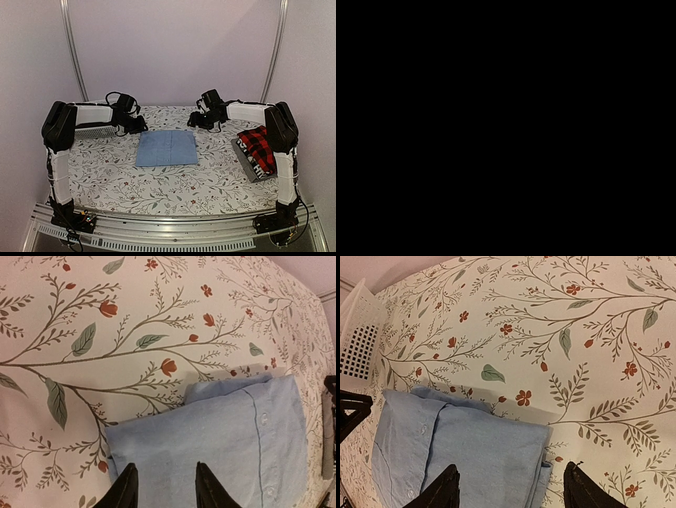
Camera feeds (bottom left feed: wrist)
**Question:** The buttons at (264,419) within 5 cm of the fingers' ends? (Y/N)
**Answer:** N

